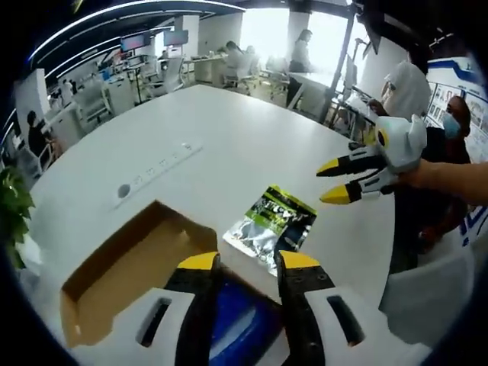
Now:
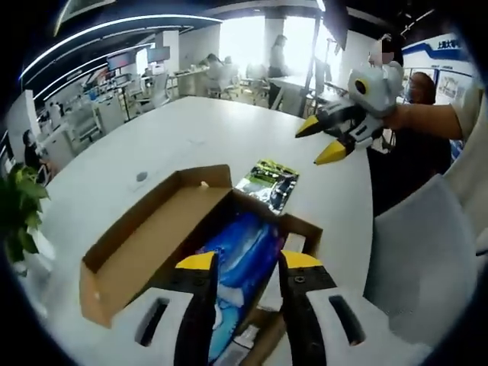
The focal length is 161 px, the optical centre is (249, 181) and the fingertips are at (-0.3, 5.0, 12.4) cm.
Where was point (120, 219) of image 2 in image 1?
[99, 250]
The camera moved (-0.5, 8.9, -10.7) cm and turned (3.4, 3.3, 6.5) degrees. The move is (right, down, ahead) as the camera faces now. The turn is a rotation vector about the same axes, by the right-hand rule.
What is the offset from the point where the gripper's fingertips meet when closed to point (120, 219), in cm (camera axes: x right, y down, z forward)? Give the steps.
In image 1: (99, 250)
Lens distortion: too large to triangulate
Depth ≈ 22.3 cm
Right of the camera ≈ -24.0 cm
Down from the camera ≈ 7.2 cm
Offset = (right, down, depth) - fingertips = (-24.0, 7.2, 22.3) - (-0.3, 5.0, 12.4) = (-23.7, 2.2, 9.9) cm
Would the fingertips close on that exact spot? no
